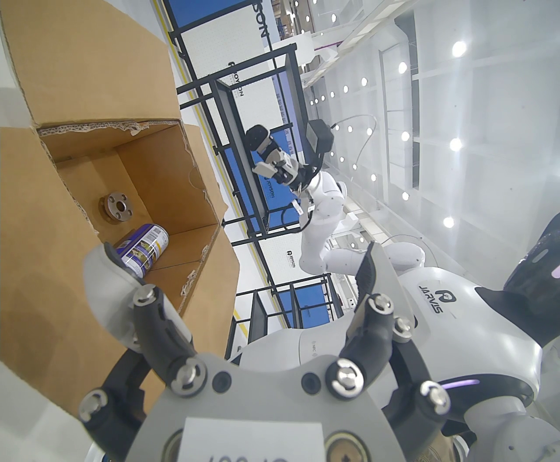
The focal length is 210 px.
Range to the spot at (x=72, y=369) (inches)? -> 4 inches, roughly.
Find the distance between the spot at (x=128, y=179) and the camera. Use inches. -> The camera is 17 inches from the spot at (x=128, y=179).
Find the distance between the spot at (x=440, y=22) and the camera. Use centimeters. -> 315 centimeters, roughly.
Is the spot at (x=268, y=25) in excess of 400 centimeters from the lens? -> nope
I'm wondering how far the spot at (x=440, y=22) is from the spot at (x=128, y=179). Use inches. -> Somewhere around 218 inches.
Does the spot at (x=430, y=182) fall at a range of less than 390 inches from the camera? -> yep
